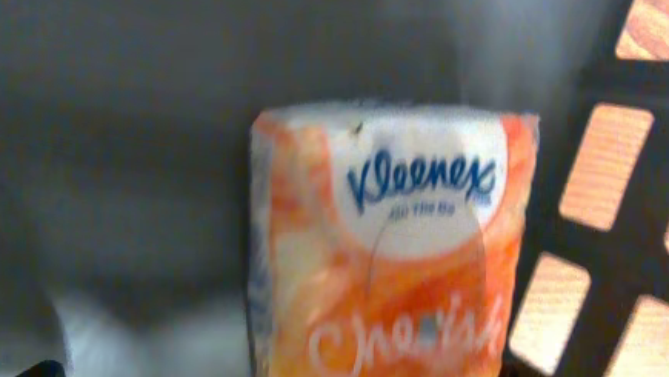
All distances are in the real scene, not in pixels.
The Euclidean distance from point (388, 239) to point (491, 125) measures 1 in.
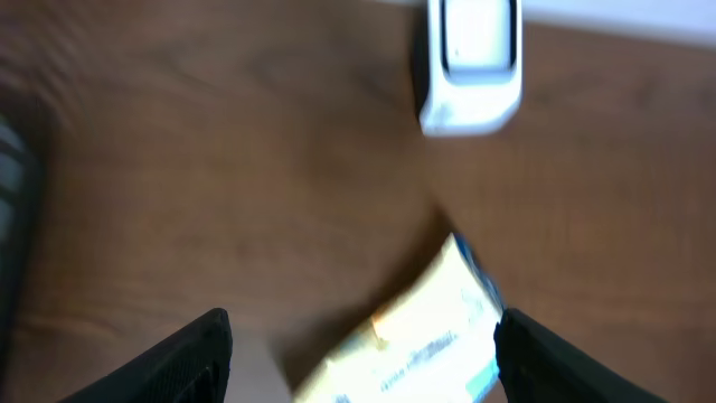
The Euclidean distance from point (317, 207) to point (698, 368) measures 16 in.
